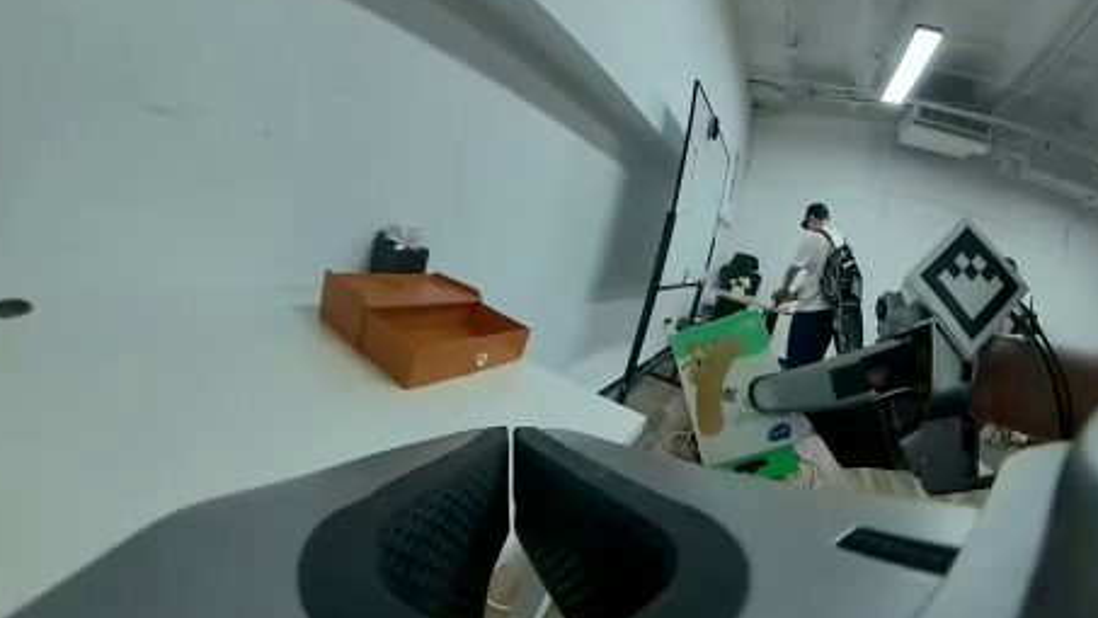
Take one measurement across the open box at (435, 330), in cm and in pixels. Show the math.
True size ≈ 39.0 cm
Opposite edges: (333, 330), (527, 330)
Size in pixels = 527 − 333 = 194 px
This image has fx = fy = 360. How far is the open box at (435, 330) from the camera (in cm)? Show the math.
Depth = focal length × true size / size in pixels = 360 × 39.0 / 194 = 72.4 cm
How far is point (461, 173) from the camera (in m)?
1.137
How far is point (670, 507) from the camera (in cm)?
6.2
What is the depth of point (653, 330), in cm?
348.2
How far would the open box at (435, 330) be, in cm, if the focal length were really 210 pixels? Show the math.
Depth = focal length × true size / size in pixels = 210 × 39.0 / 194 = 42.2 cm
